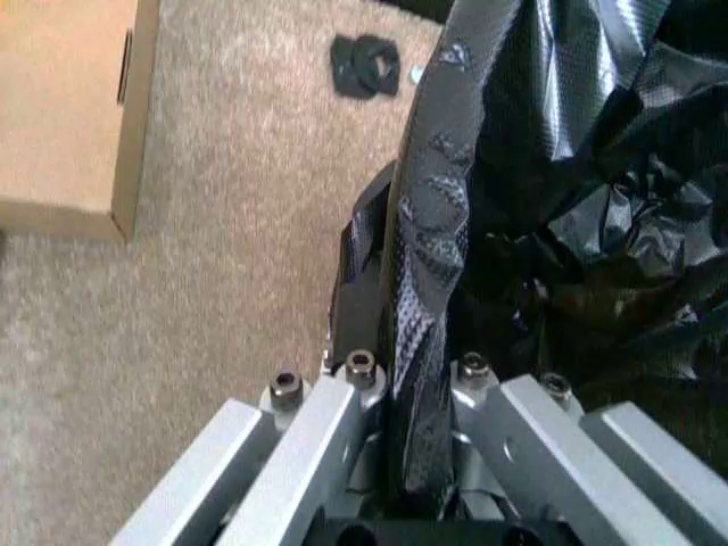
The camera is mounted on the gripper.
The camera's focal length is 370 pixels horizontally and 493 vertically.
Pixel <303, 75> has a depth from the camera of 395 mm.
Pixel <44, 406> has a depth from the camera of 266 mm.
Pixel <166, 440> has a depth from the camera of 292 mm.
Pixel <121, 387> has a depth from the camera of 287 mm.
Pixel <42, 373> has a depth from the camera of 268 mm.
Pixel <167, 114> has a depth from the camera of 339 mm.
